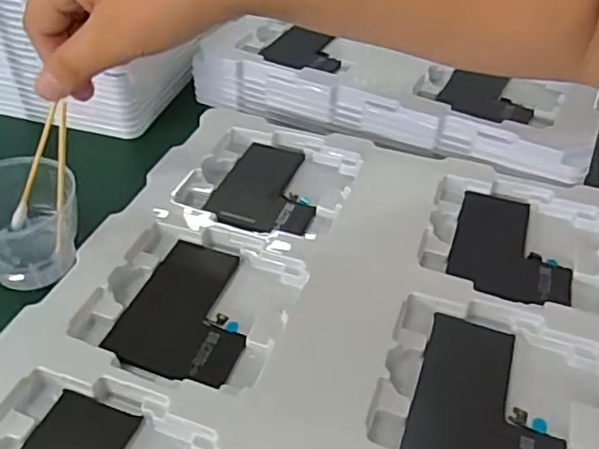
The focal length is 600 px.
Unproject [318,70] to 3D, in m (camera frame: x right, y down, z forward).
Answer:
(0.013, -0.107, 0.414)

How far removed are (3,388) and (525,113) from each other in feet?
1.134

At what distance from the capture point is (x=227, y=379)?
26.0cm

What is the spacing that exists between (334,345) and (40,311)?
137 millimetres

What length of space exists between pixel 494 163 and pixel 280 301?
17.0cm

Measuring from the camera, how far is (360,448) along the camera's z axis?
0.231 meters

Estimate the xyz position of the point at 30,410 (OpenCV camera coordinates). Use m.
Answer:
(-0.113, 0.078, 0.251)

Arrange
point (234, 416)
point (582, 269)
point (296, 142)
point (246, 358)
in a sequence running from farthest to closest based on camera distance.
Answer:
point (296, 142) → point (582, 269) → point (246, 358) → point (234, 416)

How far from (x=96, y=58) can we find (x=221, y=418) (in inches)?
6.73

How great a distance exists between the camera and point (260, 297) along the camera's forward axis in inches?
11.77

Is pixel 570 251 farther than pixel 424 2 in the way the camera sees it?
Yes

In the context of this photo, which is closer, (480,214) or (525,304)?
(525,304)

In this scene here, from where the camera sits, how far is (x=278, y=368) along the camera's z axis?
0.258m

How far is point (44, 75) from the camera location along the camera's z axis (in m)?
0.291

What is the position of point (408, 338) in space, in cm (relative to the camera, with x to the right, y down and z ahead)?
(5.0, 5.2, 27.7)

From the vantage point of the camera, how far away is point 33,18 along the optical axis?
280 millimetres

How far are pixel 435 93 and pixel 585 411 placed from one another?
235 millimetres

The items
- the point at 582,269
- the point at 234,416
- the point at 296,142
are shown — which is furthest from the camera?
the point at 296,142

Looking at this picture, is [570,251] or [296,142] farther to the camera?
[296,142]

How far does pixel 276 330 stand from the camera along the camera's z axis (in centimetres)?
27.5

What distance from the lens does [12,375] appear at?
9.87 inches

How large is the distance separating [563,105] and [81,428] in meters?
0.337

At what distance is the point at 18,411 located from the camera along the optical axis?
0.244m
